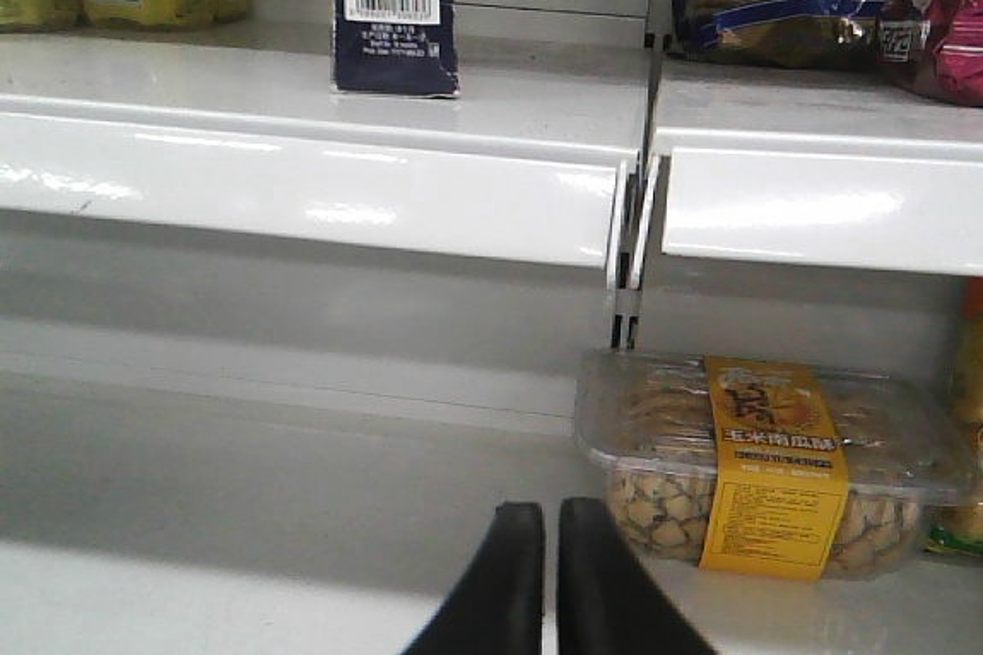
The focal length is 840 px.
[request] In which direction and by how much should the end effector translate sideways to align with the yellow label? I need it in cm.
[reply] 13.0 cm right.
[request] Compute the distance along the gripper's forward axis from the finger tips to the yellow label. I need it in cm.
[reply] Around 32.3 cm.
